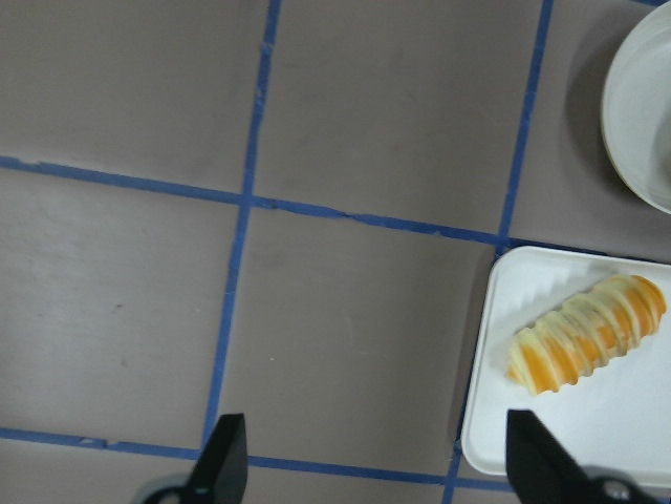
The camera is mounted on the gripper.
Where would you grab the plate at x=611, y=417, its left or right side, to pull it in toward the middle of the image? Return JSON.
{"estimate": "left"}
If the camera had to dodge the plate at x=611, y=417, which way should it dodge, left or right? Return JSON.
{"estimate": "left"}
